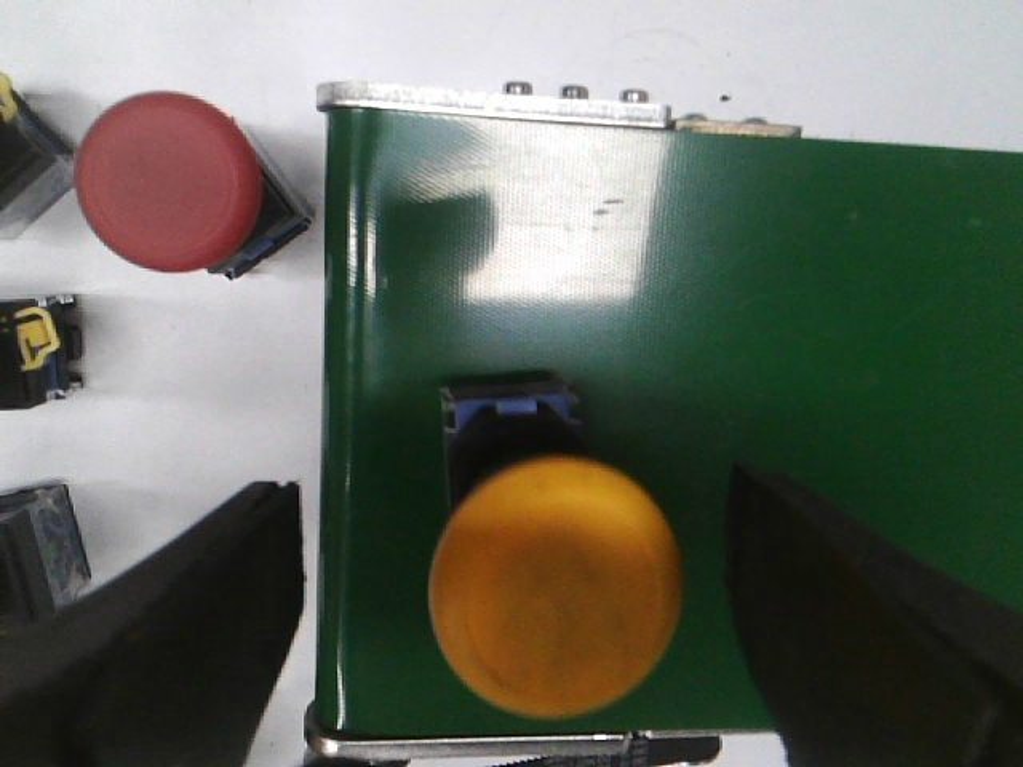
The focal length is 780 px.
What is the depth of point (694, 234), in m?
0.189
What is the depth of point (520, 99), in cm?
17.9
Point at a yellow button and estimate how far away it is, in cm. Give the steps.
Pixel: (555, 576)
Edge pixels: (556, 457), (556, 716)
Span in pixels = 716 - 457 = 259 px
Real span: about 3.9 cm
Depth = focal length * real span / span in pixels = 780 * 3.9 / 259 = 11.7 cm
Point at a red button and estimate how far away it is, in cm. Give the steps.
Pixel: (168, 176)
Edge pixels: (168, 93), (168, 270)
Span in pixels = 270 - 93 = 177 px
Real span: about 3.8 cm
Depth = focal length * real span / span in pixels = 780 * 3.8 / 177 = 16.7 cm
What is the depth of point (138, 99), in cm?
16.7
